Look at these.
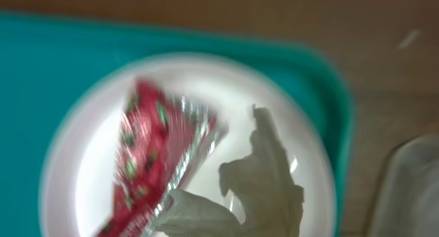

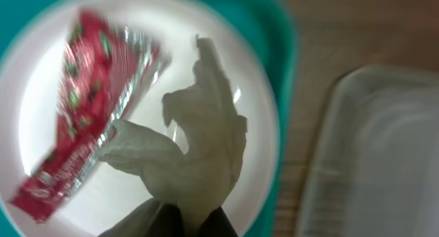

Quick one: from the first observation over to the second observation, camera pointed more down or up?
Down.
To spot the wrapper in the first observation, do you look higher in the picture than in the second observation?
No.
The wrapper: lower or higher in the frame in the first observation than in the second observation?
Lower.
